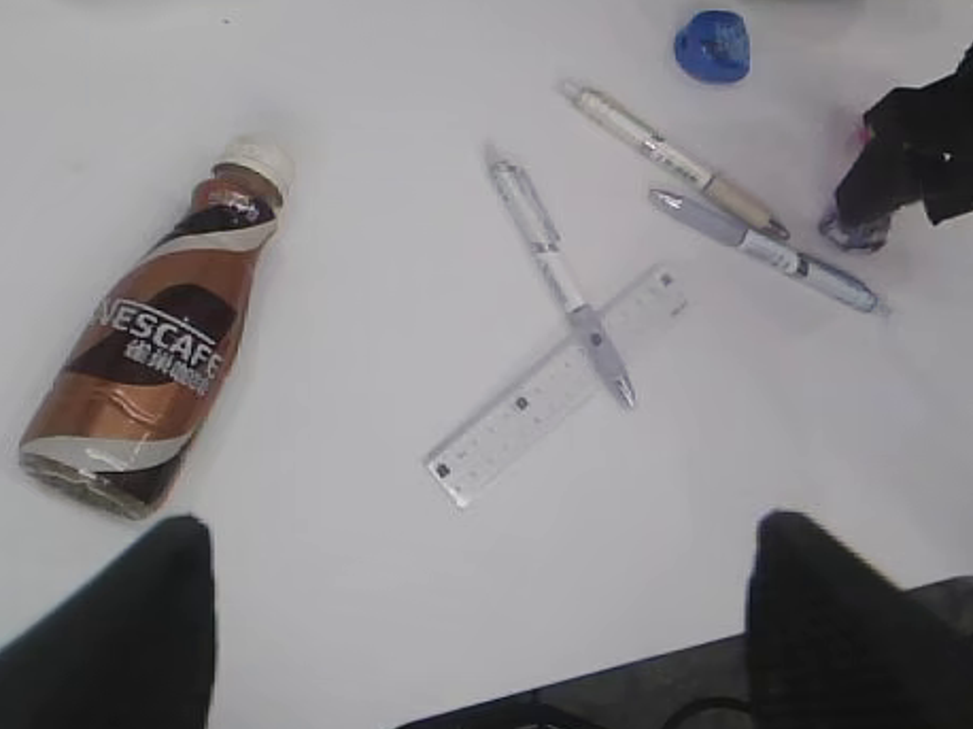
How far laterally do the gripper fingers have to travel to be aligned with the bottle near (x=115, y=424)? Roughly is fine.
Answer:
13 cm to the left.
What forward distance along the approach axis separates the fingertips from the bottle near (x=115, y=424)? Roughly is fine.
Answer:
24 cm.
